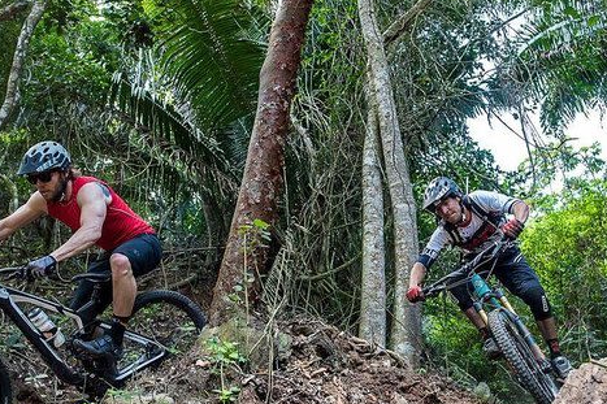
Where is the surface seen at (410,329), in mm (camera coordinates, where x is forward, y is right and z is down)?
(5453, 1069, 1290)

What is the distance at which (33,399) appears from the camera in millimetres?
4344

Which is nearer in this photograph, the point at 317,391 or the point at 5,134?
the point at 317,391

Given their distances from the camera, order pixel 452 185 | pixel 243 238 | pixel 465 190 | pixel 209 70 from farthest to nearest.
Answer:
pixel 465 190, pixel 209 70, pixel 452 185, pixel 243 238

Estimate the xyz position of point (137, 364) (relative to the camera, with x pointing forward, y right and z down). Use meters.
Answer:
(4.19, -1.34, 1.31)

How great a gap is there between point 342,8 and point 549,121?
625 centimetres

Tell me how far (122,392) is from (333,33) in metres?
5.81

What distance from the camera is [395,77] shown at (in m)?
8.17

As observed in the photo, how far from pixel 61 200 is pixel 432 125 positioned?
250 inches

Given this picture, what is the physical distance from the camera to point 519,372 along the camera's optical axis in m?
4.15

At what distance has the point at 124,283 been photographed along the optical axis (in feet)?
12.8

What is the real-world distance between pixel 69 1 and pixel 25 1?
15.8 inches

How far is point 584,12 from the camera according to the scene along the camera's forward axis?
6.76 meters

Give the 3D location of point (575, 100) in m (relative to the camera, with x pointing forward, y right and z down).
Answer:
(11.83, 5.68, -2.11)

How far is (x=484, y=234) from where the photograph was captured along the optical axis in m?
4.87

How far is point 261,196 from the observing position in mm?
4287

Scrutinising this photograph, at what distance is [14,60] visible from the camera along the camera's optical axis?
6.38m

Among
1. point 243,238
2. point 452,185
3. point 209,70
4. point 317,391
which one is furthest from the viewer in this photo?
point 209,70

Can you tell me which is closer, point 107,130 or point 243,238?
point 243,238

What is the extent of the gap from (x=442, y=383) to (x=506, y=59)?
19.7ft

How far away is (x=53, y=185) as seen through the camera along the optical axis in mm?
3758

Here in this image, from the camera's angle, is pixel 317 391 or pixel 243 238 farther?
pixel 243 238

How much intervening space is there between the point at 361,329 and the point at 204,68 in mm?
3997
